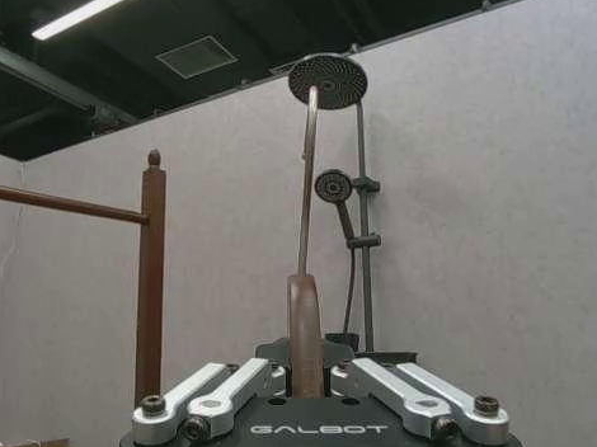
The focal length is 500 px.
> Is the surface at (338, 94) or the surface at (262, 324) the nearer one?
The surface at (338, 94).
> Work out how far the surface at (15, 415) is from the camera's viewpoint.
235 cm.
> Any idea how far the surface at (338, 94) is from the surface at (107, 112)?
401 cm.
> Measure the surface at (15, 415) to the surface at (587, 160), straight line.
264 cm.
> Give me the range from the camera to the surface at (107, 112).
487 cm.
